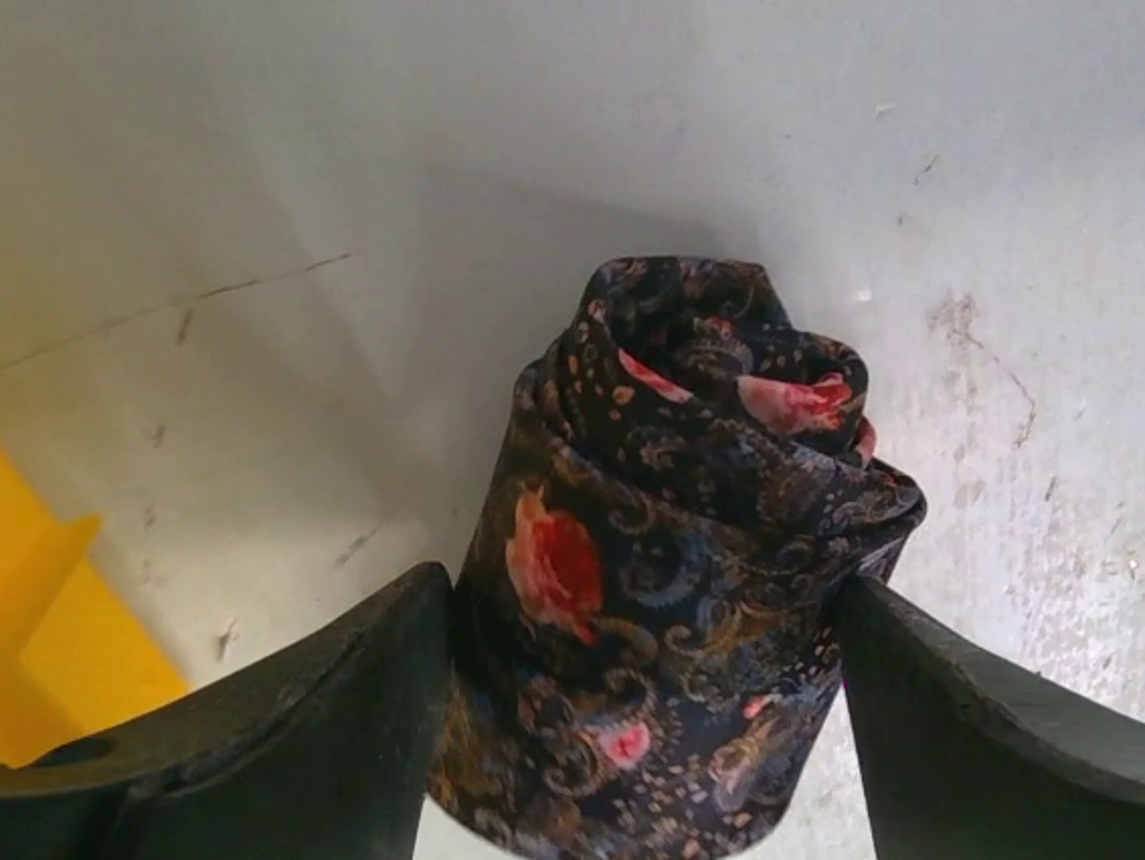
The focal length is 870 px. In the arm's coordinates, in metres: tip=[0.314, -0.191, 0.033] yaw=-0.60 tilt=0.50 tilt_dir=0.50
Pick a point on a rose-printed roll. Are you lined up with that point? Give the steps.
Rose-printed roll: pixel (696, 500)
Going straight down, the gripper lands at: (637, 590)
Error right in the picture ≈ 0.004 m
Error up in the picture ≈ 0.027 m
Picture right, in the arm's axes = (cos(yaw), sin(yaw)) = (cos(-0.60), sin(-0.60)) = (0.825, -0.565)
Picture up, in the arm's axes = (-sin(yaw), cos(yaw)) = (0.565, 0.825)
Move = error right * picture right + error up * picture up = 0.004 * (0.825, -0.565) + 0.027 * (0.565, 0.825) = (0.019, 0.020) m
Target = tip + move = (0.314, -0.191) + (0.019, 0.020) = (0.333, -0.171) m
Length of the move = sqrt(0.019^2 + 0.020^2) = 0.028 m
Lined up (within 0.02 m)? 0.028 >= 0.02, so no
